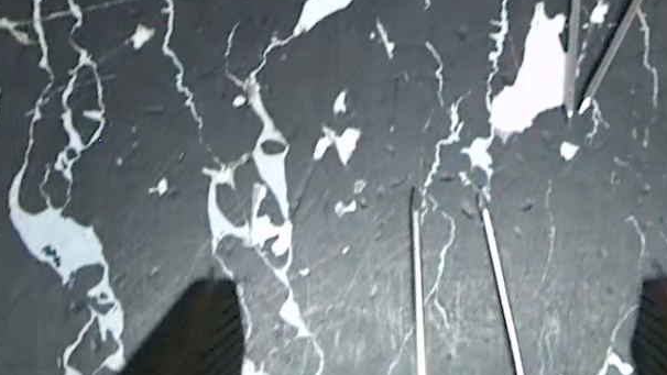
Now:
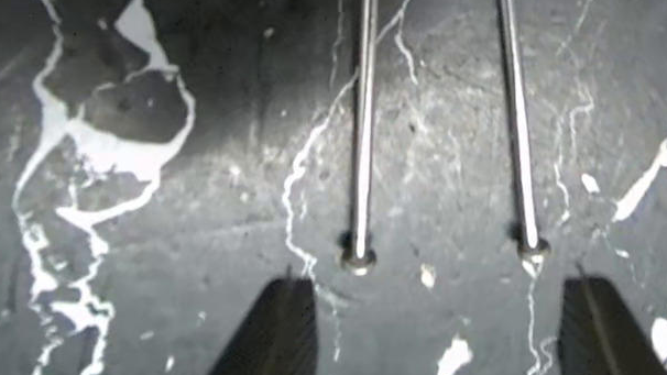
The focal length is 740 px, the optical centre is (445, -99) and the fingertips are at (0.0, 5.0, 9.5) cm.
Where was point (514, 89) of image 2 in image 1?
[508, 325]
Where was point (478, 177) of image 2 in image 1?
out of view
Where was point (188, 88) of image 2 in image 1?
[320, 346]
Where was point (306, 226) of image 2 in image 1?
out of view
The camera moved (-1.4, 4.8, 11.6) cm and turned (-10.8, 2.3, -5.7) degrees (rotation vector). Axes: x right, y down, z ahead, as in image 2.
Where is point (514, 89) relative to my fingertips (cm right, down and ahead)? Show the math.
Match in image 1: (508, 325)
Lens distortion: small
Corrected for the turn = (508, 325) rotated by (10.8, -2.3, 5.7) degrees = (442, 158)
Disparity in x = 442 − 514 = -72 px
Pixels from centre = 442 − 445 = -3 px
Depth = (focal length × move right − pixels from centre × move ahead) / disparity = (740 × (-1.4) − (-3) × 11.6) / (-72) = (-1036 − (-34.8)) / (-72) = -1001.2 / (-72) = 13.9 cm
Right of the camera ≈ 1.3 cm
Down from the camera ≈ 3.3 cm
From the fingertips = (right, down, depth) − fingertips = (1.3, 3.3, 13.9) − (0.0, 5.0, 9.5) = (1.3, -1.7, 4.4) cm
Between the fingers? no
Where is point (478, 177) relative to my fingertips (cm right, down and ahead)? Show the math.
Match in image 1: out of view, so can't triangulate
Depth by eye ≈ 14.7 cm
Right of the camera ≈ 0.7 cm
Down from the camera ≈ 5.2 cm
From the fingertips = (right, down, depth) − fingertips = (0.7, 5.2, 14.7) − (0.0, 5.0, 9.5) = (0.7, 0.2, 5.2) cm
Between the fingers? no
